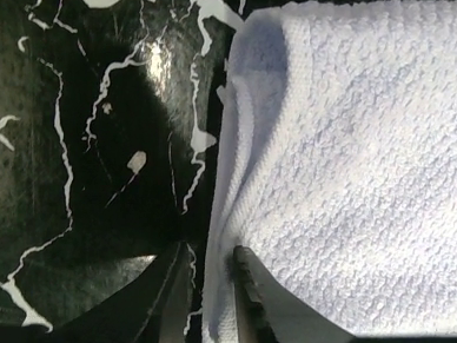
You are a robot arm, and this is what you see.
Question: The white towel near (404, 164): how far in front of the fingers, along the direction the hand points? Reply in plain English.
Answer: About 20 mm.

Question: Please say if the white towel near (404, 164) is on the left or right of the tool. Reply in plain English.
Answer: I'm going with right.

